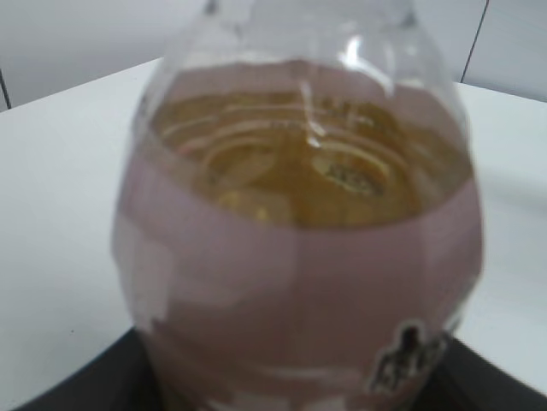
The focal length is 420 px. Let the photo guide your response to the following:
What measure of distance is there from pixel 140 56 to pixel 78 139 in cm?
31.6

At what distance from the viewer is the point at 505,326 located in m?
0.233

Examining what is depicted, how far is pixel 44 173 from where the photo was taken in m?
0.305

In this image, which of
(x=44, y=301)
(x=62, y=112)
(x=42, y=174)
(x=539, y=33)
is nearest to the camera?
(x=44, y=301)

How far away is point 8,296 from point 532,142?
46.9 cm

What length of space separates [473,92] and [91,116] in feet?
1.484

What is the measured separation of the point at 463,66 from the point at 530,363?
49.1cm

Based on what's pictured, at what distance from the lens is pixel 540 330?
9.22 inches

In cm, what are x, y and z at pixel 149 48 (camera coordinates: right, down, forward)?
(-18.4, -21.3, 63.0)

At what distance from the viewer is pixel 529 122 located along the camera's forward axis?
47.8 cm

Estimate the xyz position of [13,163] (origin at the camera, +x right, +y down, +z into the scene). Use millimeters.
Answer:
(-191, -20, 311)

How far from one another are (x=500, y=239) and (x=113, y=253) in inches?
10.27

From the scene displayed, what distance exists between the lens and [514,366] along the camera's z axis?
0.698 feet

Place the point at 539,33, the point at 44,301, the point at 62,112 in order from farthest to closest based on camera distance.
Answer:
the point at 539,33
the point at 62,112
the point at 44,301

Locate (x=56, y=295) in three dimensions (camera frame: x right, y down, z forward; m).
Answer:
(-0.112, 0.054, 0.219)

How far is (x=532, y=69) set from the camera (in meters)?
0.558

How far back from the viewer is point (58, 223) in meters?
0.264

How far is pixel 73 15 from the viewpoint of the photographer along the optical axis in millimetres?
521

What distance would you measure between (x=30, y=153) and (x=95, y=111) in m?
0.084

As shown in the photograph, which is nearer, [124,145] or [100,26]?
[124,145]

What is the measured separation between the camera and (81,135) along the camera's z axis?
355 mm

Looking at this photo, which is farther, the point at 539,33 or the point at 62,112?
the point at 539,33

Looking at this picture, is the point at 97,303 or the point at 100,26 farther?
the point at 100,26
